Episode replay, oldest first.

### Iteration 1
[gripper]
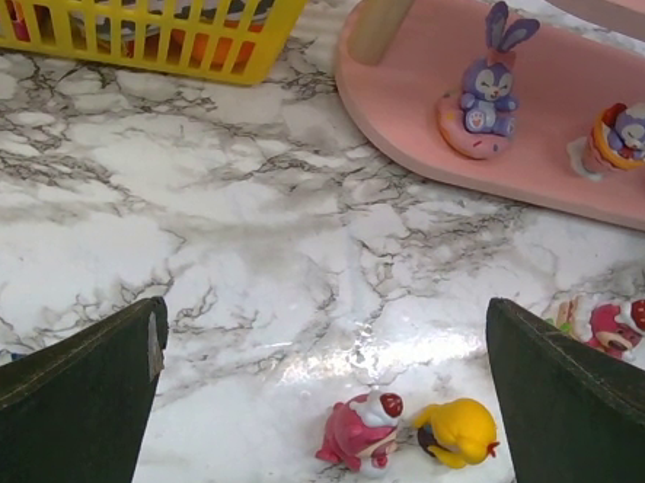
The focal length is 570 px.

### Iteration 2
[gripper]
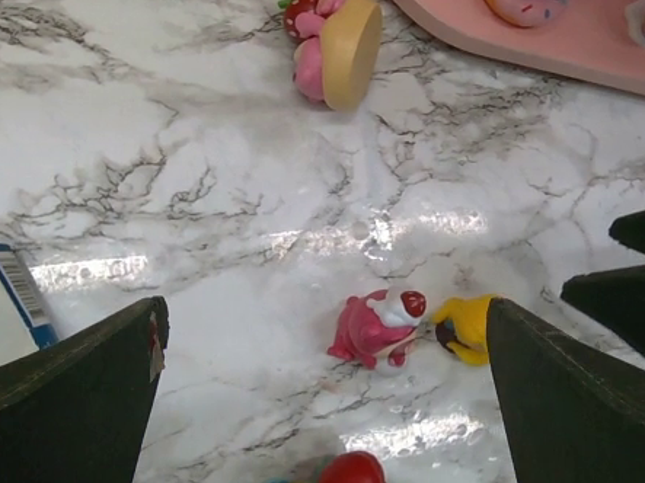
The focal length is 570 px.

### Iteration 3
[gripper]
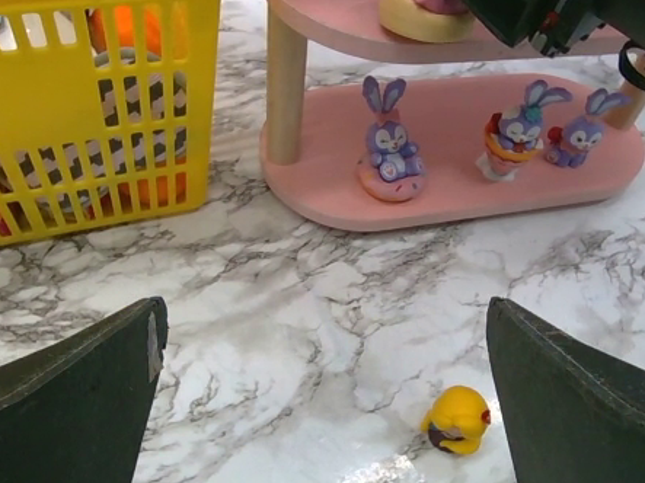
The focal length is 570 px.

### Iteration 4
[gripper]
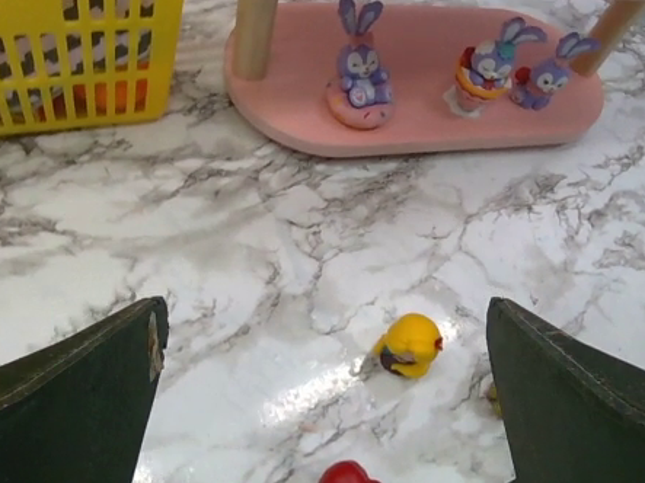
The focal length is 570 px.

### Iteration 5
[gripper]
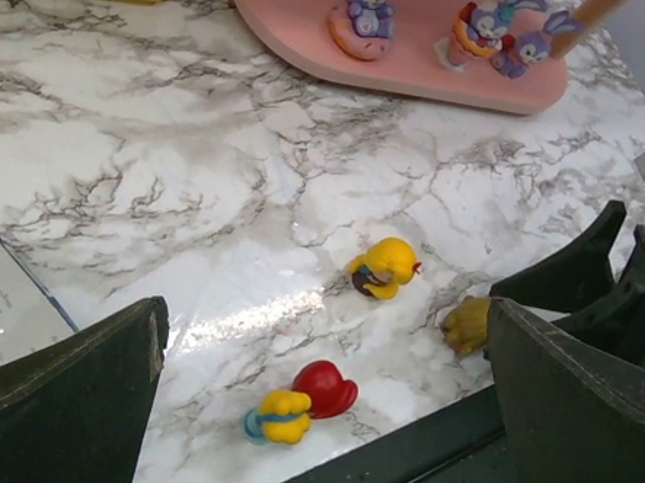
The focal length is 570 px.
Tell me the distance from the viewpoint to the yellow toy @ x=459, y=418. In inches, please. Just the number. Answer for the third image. 13.8
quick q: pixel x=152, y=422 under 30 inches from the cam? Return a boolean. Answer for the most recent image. true
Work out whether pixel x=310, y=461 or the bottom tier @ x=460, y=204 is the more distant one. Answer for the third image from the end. bottom tier @ x=460, y=204
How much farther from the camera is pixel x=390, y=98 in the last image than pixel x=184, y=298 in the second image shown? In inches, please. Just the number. 9.2
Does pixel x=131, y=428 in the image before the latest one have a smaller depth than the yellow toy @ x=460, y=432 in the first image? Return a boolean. true
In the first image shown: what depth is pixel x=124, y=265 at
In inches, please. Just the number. 13.7
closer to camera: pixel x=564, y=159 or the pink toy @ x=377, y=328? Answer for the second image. pink toy @ x=377, y=328
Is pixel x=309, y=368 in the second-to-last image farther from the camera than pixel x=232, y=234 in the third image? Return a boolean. false
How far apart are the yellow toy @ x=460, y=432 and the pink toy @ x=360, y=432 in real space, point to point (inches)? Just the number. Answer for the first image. 2.3
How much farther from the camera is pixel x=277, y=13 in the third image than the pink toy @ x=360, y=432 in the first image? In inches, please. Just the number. 3.2
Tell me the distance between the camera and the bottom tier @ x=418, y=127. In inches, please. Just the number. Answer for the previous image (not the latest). 19.8
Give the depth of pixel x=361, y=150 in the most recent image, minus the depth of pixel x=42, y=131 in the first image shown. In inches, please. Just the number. 5.0
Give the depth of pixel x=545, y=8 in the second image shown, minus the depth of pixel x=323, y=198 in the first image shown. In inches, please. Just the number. -2.7
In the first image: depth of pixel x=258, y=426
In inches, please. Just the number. 13.2
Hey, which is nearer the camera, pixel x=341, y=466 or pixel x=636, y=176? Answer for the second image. pixel x=341, y=466
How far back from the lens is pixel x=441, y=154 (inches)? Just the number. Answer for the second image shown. 14.0
